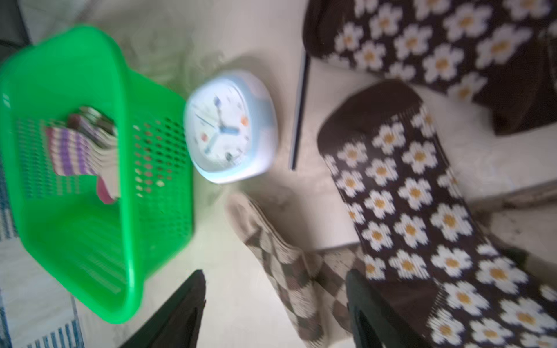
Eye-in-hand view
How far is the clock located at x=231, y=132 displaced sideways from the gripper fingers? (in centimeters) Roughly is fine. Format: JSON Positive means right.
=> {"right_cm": -4}
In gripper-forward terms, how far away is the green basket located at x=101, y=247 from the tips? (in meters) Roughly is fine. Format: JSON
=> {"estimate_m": 0.15}
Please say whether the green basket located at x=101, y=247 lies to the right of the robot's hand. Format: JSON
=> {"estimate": false}
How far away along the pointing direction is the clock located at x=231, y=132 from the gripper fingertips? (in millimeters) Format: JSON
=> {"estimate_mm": 122}
